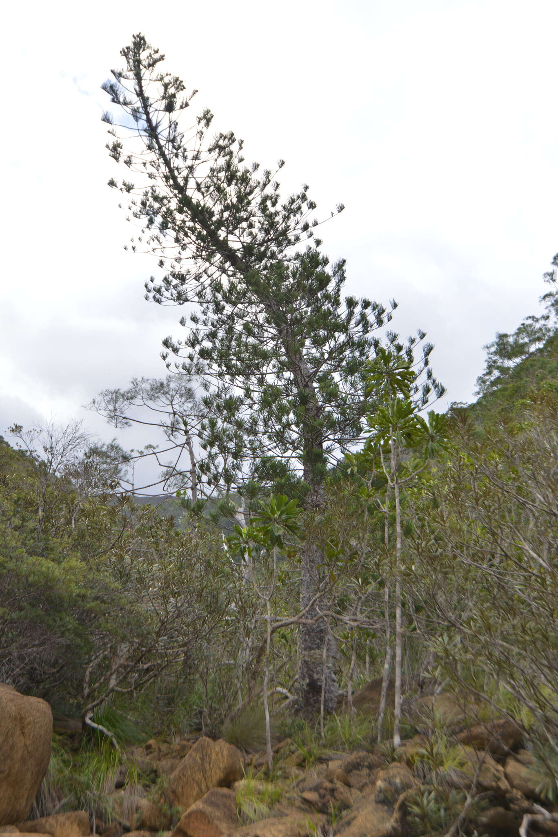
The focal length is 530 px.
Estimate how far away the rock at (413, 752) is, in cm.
387.7
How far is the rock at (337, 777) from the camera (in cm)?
384.6
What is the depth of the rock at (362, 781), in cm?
385.2
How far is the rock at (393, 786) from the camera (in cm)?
317.6
